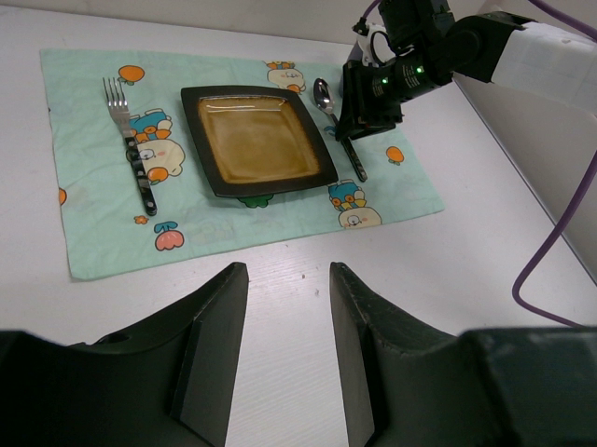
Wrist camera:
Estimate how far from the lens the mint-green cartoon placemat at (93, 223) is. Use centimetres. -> about 40.8 cm
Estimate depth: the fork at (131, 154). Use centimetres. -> about 45.9 cm
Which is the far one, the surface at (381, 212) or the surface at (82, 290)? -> the surface at (381, 212)
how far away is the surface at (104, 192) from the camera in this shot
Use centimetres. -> about 42.9 cm
